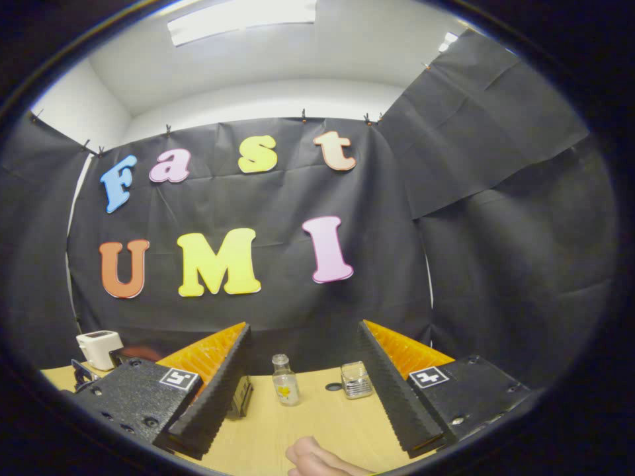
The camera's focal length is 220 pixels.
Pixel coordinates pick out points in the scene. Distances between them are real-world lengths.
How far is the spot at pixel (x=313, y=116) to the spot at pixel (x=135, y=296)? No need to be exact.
146 centimeters
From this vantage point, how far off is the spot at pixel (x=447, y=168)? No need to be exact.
74 centimeters
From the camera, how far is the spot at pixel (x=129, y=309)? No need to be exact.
62 centimeters
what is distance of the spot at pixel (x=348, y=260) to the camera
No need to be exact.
90 centimeters
